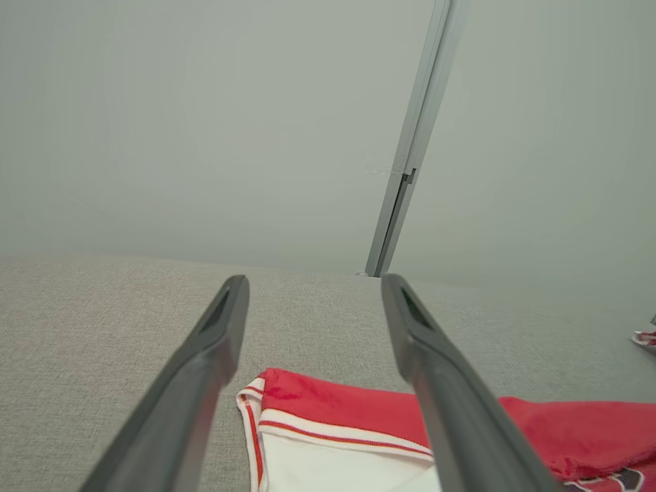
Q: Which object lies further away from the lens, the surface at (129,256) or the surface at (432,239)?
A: The surface at (432,239)
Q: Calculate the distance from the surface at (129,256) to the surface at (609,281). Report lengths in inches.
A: 48.4 inches
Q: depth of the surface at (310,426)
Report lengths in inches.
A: 8.8 inches
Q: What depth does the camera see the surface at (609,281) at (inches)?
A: 38.2 inches
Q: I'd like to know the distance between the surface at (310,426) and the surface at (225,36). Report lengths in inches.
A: 25.5 inches
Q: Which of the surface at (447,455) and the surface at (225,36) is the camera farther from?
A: The surface at (225,36)
